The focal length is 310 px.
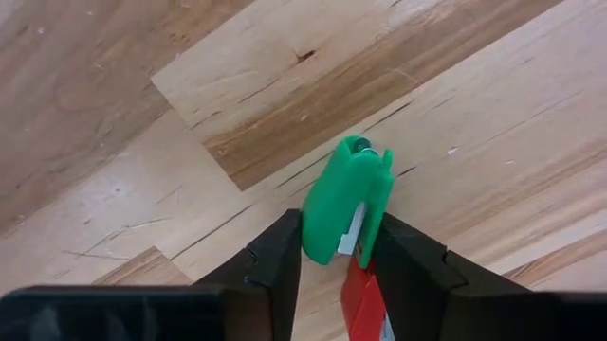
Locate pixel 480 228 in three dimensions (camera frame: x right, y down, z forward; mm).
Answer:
(63, 20, 110)

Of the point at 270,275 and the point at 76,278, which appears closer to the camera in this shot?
the point at 270,275

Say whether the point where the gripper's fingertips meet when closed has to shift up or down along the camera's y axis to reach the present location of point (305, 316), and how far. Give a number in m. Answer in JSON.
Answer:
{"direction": "down", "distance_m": 0.039}

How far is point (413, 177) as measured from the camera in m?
0.10

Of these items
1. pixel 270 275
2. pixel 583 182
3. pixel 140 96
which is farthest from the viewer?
pixel 583 182

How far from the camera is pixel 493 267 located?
119 mm

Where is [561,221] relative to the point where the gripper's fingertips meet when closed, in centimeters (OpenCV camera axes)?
(8.4, -0.1, 0.2)

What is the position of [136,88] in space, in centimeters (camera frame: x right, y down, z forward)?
(-4.6, -2.3, 8.2)

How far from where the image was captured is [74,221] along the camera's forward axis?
0.10 m

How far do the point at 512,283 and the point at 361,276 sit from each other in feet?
0.17

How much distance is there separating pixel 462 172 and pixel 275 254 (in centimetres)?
6.7

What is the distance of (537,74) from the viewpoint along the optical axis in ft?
0.29

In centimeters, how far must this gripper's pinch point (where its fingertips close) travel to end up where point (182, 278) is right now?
5.8

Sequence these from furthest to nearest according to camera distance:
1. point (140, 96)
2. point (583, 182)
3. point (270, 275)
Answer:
1. point (583, 182)
2. point (140, 96)
3. point (270, 275)

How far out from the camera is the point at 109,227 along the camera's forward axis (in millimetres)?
101

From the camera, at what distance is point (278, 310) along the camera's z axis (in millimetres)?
68

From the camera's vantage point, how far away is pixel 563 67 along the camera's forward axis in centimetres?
8.7

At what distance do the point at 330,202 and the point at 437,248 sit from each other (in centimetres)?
3.0

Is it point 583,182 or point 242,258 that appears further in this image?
point 583,182

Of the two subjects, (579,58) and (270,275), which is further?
(579,58)

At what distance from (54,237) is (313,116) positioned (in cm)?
9.4

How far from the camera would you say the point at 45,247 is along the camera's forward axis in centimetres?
10.2

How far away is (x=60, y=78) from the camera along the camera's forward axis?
80 millimetres

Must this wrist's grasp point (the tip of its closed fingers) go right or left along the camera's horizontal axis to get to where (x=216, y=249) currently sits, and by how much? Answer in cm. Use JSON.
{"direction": "left", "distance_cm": 4.1}

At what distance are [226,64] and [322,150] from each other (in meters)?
0.04

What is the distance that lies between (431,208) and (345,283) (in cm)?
4.2

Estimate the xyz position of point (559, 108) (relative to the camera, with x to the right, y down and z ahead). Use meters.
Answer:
(0.077, -0.020, 0.092)
